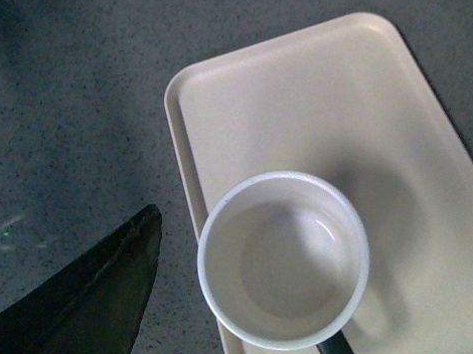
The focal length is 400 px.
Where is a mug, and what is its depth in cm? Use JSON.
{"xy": [282, 258], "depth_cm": 29.6}
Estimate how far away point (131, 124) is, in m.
0.35
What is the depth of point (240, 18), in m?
0.40
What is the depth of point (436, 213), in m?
0.31
